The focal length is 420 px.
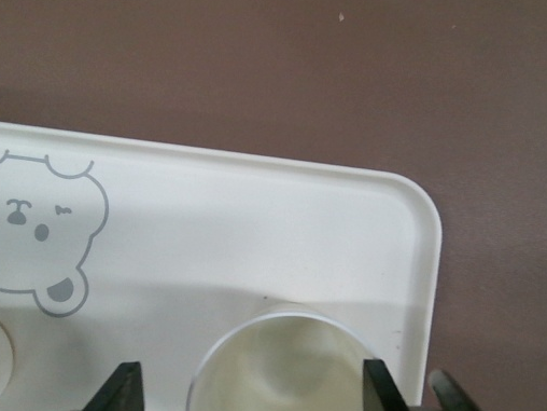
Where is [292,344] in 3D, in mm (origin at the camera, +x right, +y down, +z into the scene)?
(10, 74, 218)

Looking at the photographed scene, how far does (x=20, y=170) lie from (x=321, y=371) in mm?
202

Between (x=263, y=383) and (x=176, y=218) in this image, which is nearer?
(x=263, y=383)

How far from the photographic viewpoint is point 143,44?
0.806 ft

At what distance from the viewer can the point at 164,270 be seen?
0.233 m

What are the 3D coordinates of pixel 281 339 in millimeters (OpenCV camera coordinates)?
(4, 71, 219)

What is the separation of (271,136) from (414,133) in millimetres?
81

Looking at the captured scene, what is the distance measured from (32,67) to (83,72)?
3.0 centimetres

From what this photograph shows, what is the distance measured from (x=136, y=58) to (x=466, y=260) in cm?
22.3

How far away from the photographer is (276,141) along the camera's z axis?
24.0cm

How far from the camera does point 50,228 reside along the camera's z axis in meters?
0.237

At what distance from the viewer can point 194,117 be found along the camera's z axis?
242 mm

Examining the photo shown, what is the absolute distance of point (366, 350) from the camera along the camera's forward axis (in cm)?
21.9

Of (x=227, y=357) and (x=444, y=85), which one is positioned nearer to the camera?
(x=227, y=357)

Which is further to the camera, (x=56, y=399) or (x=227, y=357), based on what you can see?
(x=56, y=399)

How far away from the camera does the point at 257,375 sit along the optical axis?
0.701 feet

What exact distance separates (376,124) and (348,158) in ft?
0.082

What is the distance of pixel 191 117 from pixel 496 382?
0.753ft

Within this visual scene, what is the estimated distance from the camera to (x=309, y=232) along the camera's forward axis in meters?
0.233

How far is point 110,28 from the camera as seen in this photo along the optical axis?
24.7 cm

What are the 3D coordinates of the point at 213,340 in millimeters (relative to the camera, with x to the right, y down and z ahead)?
(-33, 75, 230)
